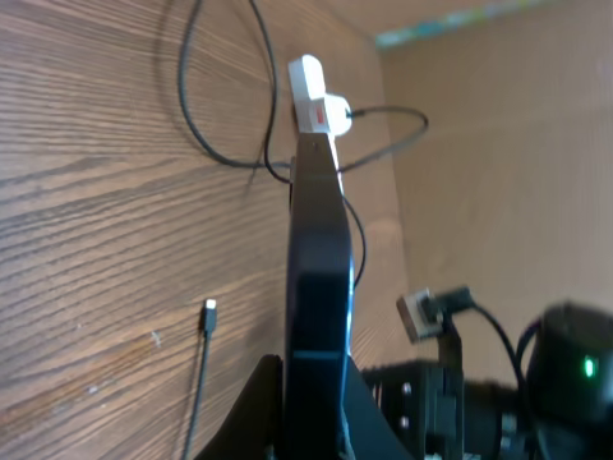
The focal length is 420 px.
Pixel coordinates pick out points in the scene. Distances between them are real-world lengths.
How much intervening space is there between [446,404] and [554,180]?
2.271ft

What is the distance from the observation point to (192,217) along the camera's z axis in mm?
355

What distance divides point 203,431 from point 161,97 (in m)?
0.28

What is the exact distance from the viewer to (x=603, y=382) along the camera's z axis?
271mm

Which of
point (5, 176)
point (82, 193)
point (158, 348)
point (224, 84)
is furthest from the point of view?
point (224, 84)

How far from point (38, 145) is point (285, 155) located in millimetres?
300

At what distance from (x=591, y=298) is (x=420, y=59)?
0.59 m

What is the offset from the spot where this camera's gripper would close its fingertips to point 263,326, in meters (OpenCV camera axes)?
(-0.042, 0.067, 0.341)

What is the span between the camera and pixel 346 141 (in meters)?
0.70

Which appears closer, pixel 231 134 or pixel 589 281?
pixel 231 134

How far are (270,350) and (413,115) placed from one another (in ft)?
2.18

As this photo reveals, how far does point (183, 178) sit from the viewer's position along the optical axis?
0.35 metres

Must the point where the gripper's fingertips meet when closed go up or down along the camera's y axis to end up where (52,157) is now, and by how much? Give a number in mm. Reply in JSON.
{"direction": "up", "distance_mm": 79}

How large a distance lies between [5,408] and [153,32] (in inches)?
11.24

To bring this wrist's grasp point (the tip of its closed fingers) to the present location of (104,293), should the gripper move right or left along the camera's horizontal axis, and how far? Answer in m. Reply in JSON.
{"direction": "left", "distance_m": 0.132}

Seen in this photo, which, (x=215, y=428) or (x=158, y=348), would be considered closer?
(x=158, y=348)

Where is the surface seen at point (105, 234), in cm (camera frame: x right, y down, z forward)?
(-13.7, 0.3, 27.9)

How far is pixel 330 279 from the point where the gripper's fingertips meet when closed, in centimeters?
4.4

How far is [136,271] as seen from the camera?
299mm

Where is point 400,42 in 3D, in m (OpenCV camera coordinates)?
(0.203, -0.407, 0.905)

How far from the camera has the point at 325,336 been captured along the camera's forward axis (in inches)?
2.46

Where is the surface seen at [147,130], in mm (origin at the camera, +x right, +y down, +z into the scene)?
(-124, -77, 320)

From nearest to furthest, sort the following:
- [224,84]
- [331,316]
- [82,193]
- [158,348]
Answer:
[331,316] < [82,193] < [158,348] < [224,84]

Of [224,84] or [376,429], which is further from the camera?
[224,84]

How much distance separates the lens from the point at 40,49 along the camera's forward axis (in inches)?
9.82

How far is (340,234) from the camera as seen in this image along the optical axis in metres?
0.07

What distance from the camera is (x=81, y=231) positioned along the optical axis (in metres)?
0.26
